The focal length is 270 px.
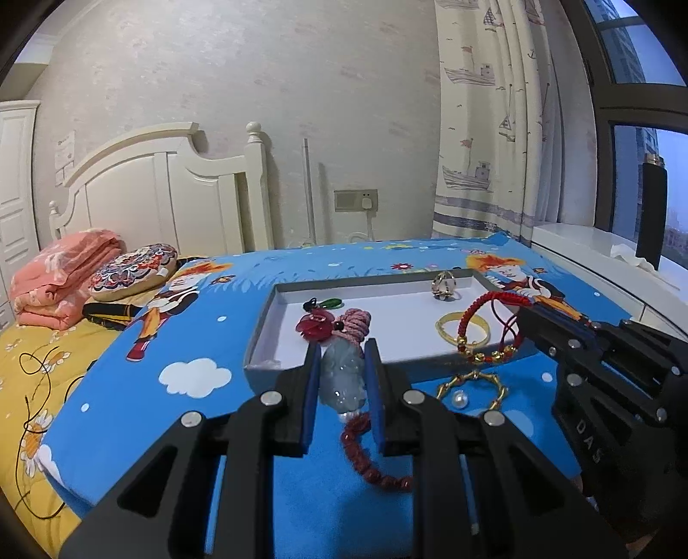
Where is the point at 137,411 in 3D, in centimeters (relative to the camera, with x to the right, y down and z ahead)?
(-19.7, 12.3, 17.4)

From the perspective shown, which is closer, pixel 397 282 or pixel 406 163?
pixel 397 282

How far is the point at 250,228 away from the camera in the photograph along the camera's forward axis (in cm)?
101.8

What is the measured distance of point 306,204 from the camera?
0.957 meters

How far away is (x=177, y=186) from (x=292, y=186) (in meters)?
0.506

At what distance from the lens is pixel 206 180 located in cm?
91.5

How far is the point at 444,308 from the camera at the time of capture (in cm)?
32.1

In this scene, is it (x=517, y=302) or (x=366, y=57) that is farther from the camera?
(x=366, y=57)

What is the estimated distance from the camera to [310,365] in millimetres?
101

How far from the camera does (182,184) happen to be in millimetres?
911

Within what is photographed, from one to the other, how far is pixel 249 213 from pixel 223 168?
22.0 cm

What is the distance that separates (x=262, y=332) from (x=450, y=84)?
0.931 metres

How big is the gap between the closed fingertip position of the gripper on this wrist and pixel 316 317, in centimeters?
15.4

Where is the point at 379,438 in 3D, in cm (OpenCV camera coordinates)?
(1.1, 4.6, 6.9)

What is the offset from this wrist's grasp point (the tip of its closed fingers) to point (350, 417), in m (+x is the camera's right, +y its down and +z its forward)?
(0.006, 0.064, 0.047)

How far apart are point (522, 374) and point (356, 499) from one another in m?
0.187

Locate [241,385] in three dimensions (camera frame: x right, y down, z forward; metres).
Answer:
(-0.095, 0.095, 0.222)

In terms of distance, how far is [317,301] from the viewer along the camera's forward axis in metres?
0.358

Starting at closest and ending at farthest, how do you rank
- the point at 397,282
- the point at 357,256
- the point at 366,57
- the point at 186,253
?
the point at 397,282 → the point at 357,256 → the point at 366,57 → the point at 186,253

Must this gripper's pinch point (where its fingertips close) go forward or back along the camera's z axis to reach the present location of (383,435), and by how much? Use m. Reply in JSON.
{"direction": "back", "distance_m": 0.063}

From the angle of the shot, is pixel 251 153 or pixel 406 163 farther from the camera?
pixel 406 163

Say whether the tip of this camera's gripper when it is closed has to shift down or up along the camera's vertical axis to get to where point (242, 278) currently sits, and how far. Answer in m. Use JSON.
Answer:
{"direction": "up", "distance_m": 0.043}

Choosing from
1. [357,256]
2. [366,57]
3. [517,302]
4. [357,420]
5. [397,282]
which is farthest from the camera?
[366,57]

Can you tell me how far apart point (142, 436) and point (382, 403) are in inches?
8.64

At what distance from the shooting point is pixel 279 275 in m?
0.463

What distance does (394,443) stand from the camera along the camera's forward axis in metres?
0.065

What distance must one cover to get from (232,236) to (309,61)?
0.805 m
